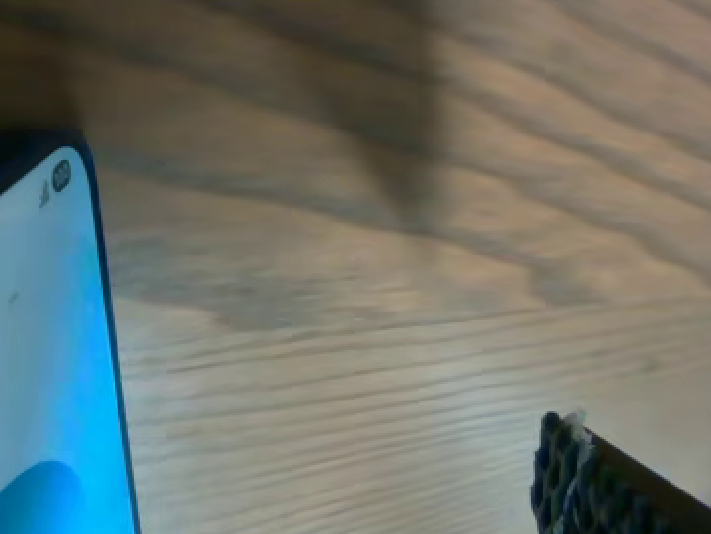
the spot at pixel (571, 327) camera distance:
17.6 cm
larger camera distance the spot at pixel (686, 248) or the spot at pixel (488, 190):
the spot at pixel (686, 248)
the spot at pixel (313, 449) ↔ the spot at pixel (38, 329) distance:
7.7 cm
the spot at pixel (708, 97) distance from lens:
16.8 cm
distance the spot at pixel (488, 190) to the spot at pixel (571, 327):
6.3 cm
camera proximity the spot at pixel (38, 329) vs the spot at pixel (313, 449):
the spot at pixel (38, 329)
the spot at pixel (449, 370) range from camera:
15.1 cm
